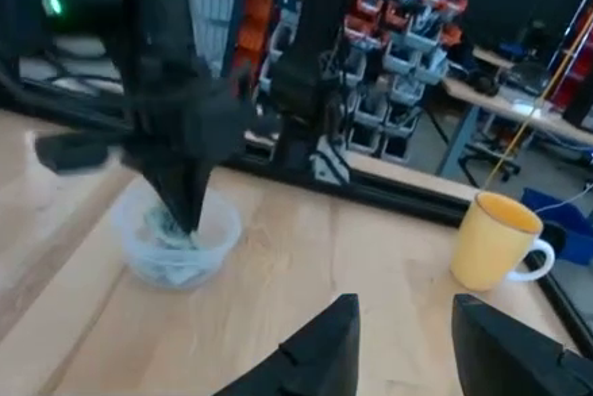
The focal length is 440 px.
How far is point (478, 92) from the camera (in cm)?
216.8
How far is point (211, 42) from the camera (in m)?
2.249
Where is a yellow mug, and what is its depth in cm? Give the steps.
Pixel: (501, 227)
Opposite edges: (458, 236), (555, 257)
Apparent span = √((555 − 458)² + (257 − 236)²) = 99 px
Physical span ≈ 11.5 cm
Distance = focal length × physical span ÷ apparent span = 440 × 11.5 ÷ 99 = 51.1 cm
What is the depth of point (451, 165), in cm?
268.8
